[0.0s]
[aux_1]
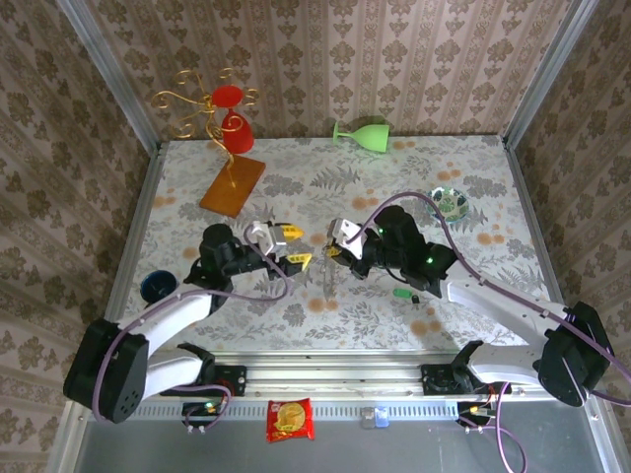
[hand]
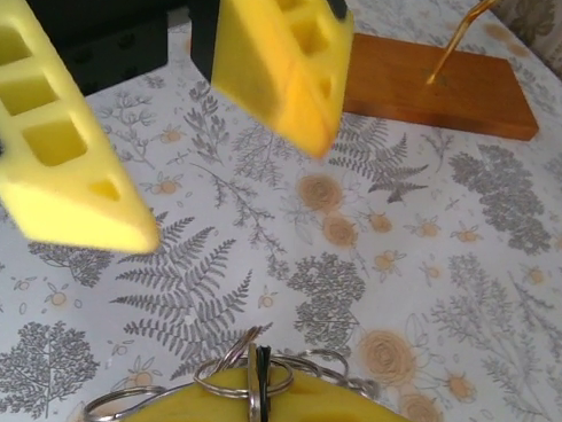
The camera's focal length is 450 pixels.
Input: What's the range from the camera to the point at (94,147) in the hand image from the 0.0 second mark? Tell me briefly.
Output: I'd estimate 0.093 m.
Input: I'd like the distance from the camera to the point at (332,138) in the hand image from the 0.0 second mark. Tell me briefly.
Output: Approximately 0.124 m.
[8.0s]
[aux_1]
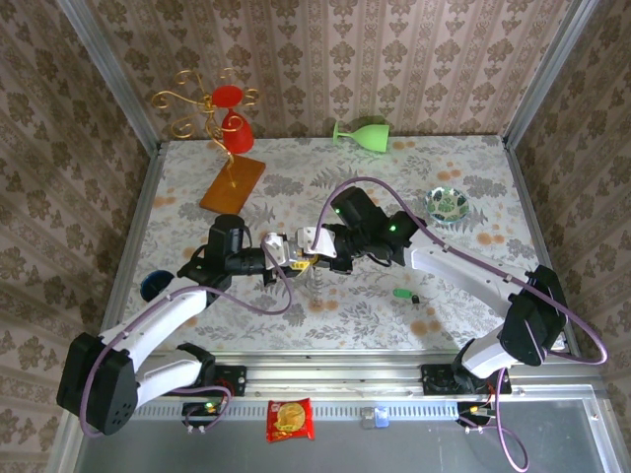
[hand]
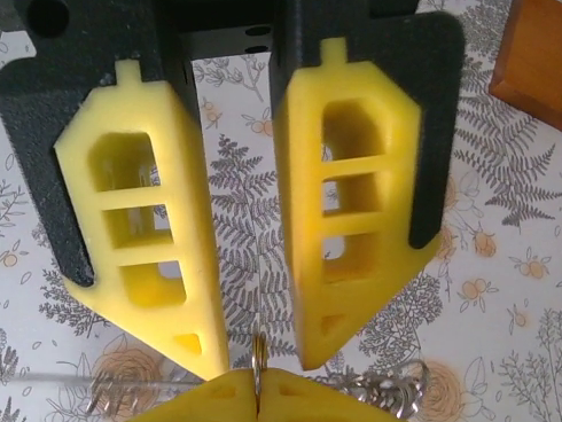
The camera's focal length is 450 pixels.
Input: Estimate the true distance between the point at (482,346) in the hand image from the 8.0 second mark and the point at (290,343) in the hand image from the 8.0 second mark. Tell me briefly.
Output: I get 0.137 m.
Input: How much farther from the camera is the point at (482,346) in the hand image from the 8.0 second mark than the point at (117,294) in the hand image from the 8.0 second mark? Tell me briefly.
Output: 0.233 m more distance.
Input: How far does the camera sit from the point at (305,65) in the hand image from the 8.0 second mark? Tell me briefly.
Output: Approximately 0.070 m.
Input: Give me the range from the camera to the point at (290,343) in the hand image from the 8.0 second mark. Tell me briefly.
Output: 0.281 m from the camera.
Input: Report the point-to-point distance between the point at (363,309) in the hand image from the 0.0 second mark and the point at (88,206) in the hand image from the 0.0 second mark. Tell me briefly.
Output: About 0.275 m, straight-line.
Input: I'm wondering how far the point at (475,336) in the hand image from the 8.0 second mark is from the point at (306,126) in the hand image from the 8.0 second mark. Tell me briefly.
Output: Close to 0.292 m.
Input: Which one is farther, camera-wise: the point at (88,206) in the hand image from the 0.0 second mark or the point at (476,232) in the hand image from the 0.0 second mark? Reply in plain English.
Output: Farther: the point at (476,232) in the hand image from the 0.0 second mark
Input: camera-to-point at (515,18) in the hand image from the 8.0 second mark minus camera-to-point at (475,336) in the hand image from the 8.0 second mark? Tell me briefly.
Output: That's about 0.095 m.
